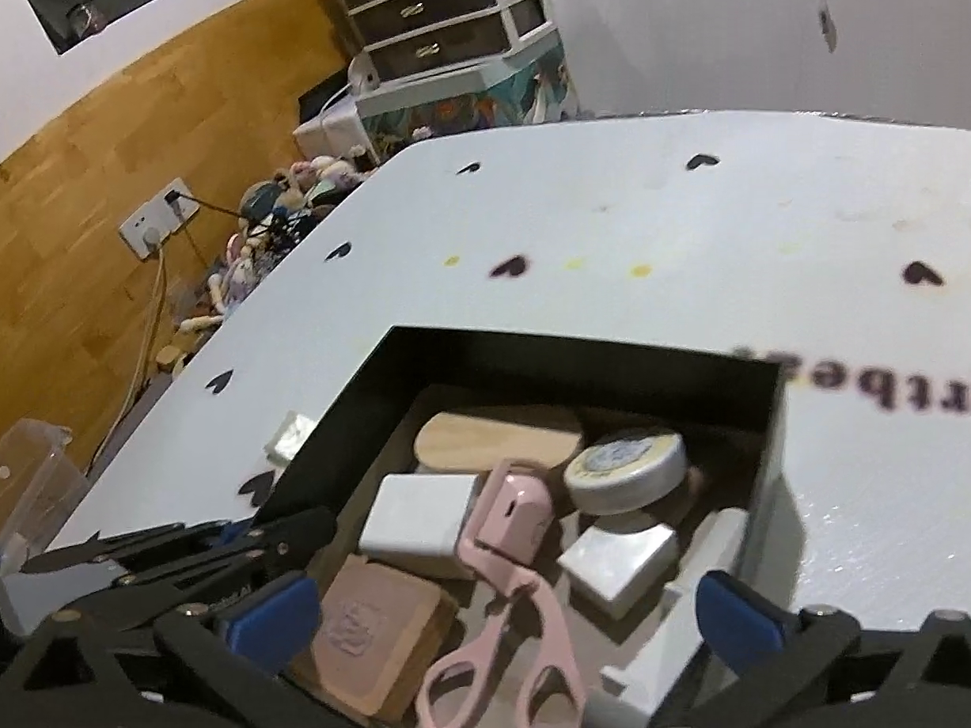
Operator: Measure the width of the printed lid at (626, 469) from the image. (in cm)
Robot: 5.0 cm
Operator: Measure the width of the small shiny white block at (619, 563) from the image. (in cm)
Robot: 3.7 cm
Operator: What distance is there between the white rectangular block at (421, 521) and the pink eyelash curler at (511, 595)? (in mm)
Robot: 56 mm
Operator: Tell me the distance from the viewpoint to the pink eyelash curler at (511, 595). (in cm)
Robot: 23.0 cm
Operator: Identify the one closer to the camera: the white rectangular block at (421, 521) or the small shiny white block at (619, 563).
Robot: The small shiny white block
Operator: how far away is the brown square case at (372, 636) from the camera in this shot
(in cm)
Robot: 23.5 cm
